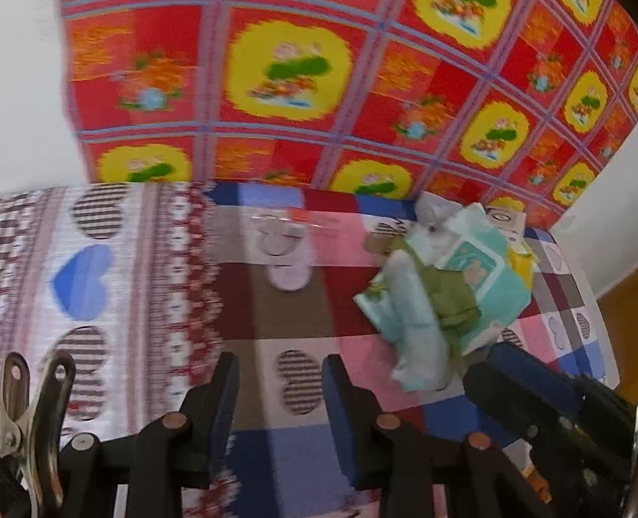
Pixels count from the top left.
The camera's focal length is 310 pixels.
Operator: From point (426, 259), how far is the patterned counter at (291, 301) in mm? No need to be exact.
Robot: 154 millimetres
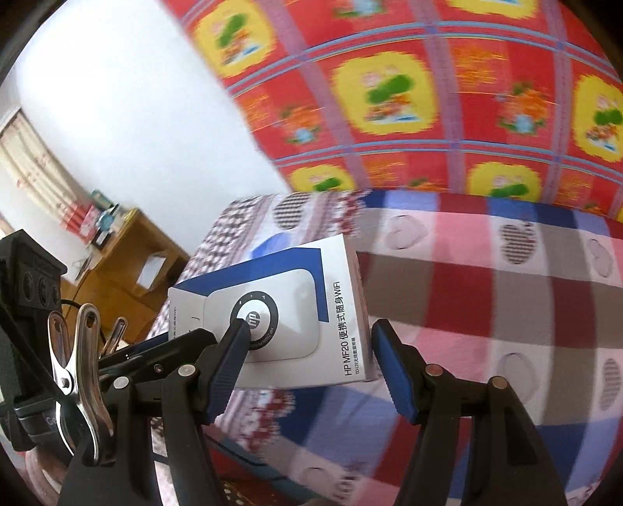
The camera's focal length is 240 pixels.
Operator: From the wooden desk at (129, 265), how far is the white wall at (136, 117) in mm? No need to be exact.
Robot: 1230 millimetres
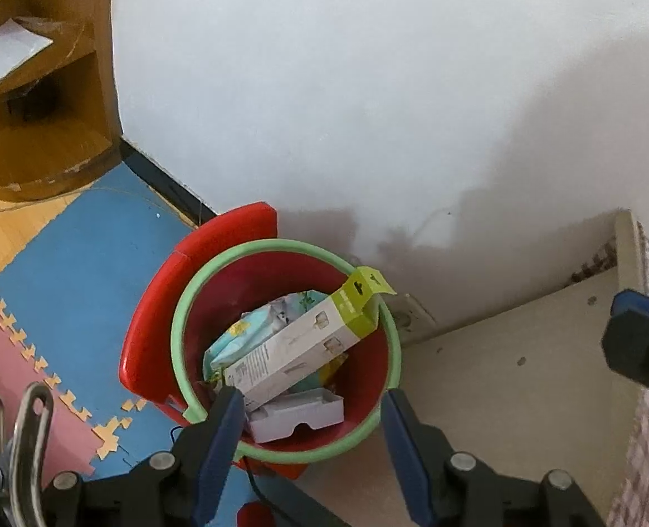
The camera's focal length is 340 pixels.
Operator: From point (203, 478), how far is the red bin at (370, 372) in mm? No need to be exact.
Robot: 357 millimetres
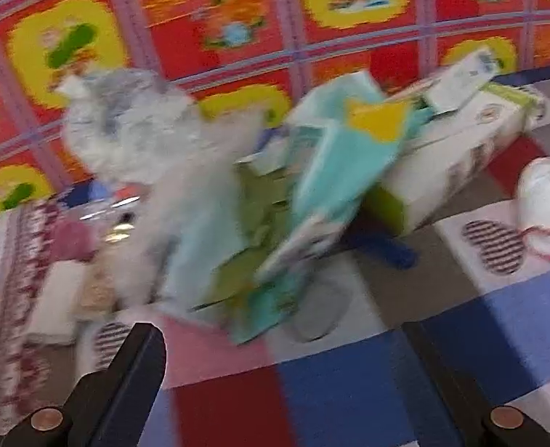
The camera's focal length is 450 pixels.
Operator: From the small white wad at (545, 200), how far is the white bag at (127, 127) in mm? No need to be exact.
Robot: 365 millimetres
